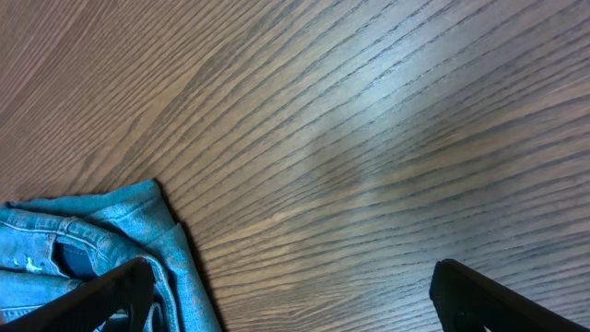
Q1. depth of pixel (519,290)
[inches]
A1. The depth is 6.6 inches.

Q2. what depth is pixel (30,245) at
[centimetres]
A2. Somewhere near 26.4 centimetres.

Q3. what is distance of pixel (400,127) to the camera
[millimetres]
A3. Somewhere near 172 millimetres.

